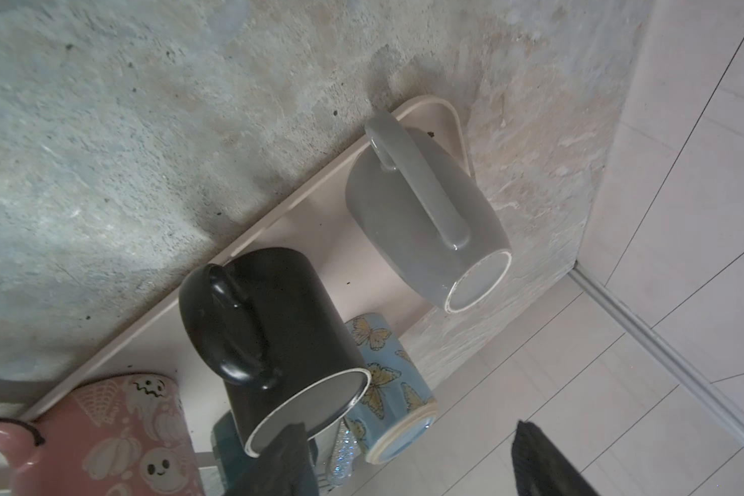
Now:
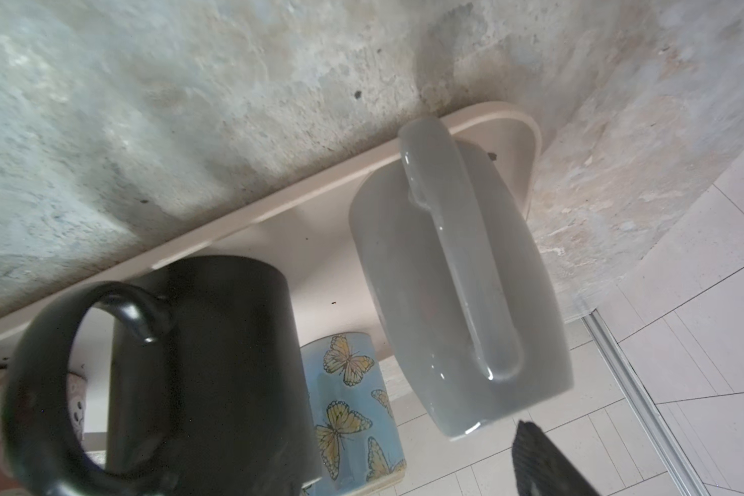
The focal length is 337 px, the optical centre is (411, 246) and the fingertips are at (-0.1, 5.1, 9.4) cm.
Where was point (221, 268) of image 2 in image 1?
[268, 256]
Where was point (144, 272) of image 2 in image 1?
[227, 259]
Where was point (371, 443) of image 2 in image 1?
[404, 386]
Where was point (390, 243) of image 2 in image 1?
[379, 208]
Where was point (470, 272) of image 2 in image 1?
[425, 189]
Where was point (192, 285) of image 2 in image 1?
[252, 272]
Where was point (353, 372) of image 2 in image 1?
[376, 340]
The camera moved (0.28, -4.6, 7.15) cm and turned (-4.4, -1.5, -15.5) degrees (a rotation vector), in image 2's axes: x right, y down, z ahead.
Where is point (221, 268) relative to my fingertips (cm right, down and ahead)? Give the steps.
Same point in image 1: (268, 256)
Lens distortion: small
With the camera's turn undone = (268, 256) rotated by (4.4, 1.5, 15.5) degrees = (283, 193)
Parallax in y = 193 - 268 = -75 px
Pixels from centre = 193 - 246 = -53 px
Depth = (focal length · move down - pixels from centre · move ahead) / parallax = (337 · (-4.6) - (-53) · 7.15) / (-75) = (-1550.2 - (-378.95)) / (-75) = -1171.25 / (-75) = 15.6 cm
Right of the camera = (x - centre x) · depth / focal length = (221 - 411) · 15.6 / 337 = -8.8 cm
Down from the camera = (y - centre y) · depth / focal length = (268 - 246) · 15.6 / 337 = 1.0 cm
Offset = (right, down, depth) - fingertips = (-8.8, 1.0, 15.6) - (-0.1, 5.1, 9.4) = (-8.7, -4.1, 6.2) cm
Between the fingers? no
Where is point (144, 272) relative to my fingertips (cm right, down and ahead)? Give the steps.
Same point in image 1: (227, 259)
Lens distortion: small
With the camera's turn undone = (227, 259) rotated by (4.4, 1.5, 15.5) degrees = (244, 185)
Parallax in x = 244 - 144 = 100 px
Pixels from centre = 244 - 411 = -167 px
Depth = (focal length · move right - pixels from centre · move ahead) / parallax = (337 · 0.28 - (-167) · 7.15) / 100 = (94.36 - (-1194.05)) / 100 = 1288.41 / 100 = 12.9 cm
Right of the camera = (x - centre x) · depth / focal length = (144 - 411) · 12.9 / 337 = -10.2 cm
Down from the camera = (y - centre y) · depth / focal length = (272 - 246) · 12.9 / 337 = 1.0 cm
Offset = (right, down, depth) - fingertips = (-10.2, 1.0, 12.9) - (-0.1, 5.1, 9.4) = (-10.1, -4.1, 3.5) cm
Between the fingers? no
